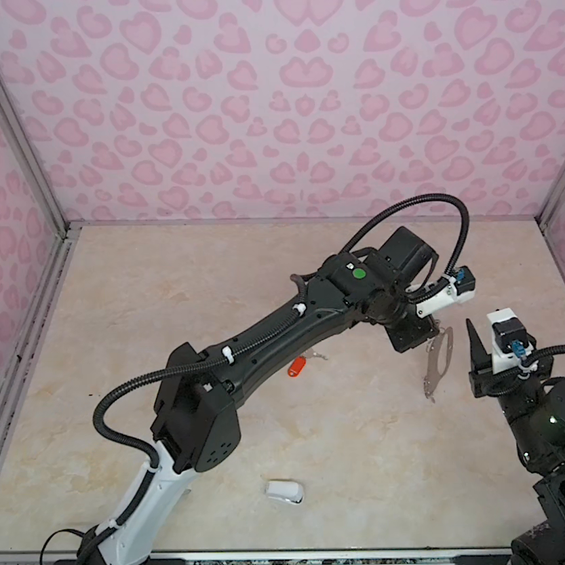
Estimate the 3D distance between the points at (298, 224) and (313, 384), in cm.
41.1
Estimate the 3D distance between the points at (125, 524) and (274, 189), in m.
0.777
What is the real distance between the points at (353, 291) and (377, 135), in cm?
59.0
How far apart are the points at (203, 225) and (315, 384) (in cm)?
49.6
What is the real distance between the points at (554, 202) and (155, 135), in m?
0.926
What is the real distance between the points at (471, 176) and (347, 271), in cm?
69.0
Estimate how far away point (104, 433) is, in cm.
50.1
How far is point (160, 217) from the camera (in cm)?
125.3
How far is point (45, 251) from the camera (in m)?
1.215
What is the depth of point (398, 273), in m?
0.648
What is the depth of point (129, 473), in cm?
85.8
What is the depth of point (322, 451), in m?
0.880
